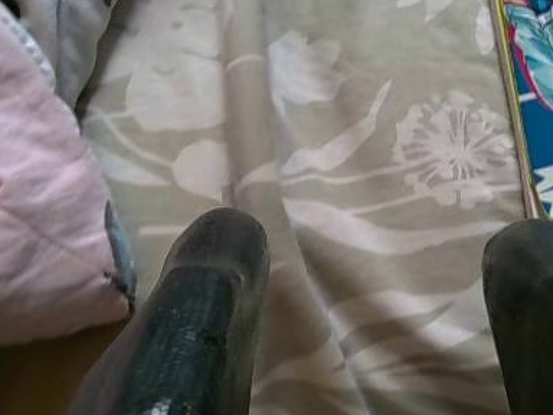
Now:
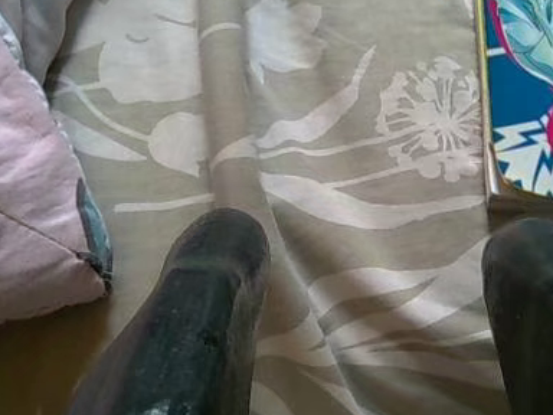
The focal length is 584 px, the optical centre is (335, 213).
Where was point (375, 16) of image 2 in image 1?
[390, 52]
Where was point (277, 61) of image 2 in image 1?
[297, 93]
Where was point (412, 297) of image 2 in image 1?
[430, 321]
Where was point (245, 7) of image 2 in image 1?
[267, 42]
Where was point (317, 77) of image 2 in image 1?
[336, 108]
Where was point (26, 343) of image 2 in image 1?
[48, 364]
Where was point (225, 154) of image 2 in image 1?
[249, 179]
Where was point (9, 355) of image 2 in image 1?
[31, 376]
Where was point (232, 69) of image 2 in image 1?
[256, 99]
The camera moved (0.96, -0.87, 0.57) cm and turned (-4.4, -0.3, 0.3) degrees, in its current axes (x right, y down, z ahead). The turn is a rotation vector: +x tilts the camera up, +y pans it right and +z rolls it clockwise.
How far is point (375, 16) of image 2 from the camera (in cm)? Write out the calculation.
Same point in image 1: (390, 52)
Lens distortion: small
With the camera's turn undone = (390, 52) rotated by (4.4, 0.3, -0.3) degrees = (394, 2)
Parallax in x = 394 − 375 = 19 px
Pixels from centre = 394 − 335 = 59 px
Depth = (focal length × move right − pixels from centre × move ahead) ÷ parallax = (584 × 0.96 − 59 × 0.57) ÷ 19 = (560.64 − 33.63) ÷ 19 = 527.01 ÷ 19 = 27.7 cm
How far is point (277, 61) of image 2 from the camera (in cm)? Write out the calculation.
Same point in image 1: (297, 93)
Lens distortion: small
With the camera's turn undone = (297, 93) rotated by (4.4, 0.3, -0.3) degrees = (299, 46)
Parallax in x = 299 − 277 = 22 px
Pixels from centre = 299 − 335 = -36 px
Depth = (focal length × move right − pixels from centre × move ahead) ÷ parallax = (584 × 0.96 − (-36) × 0.57) ÷ 22 = (560.64 − (-20.52)) ÷ 22 = 581.16 ÷ 22 = 26.4 cm
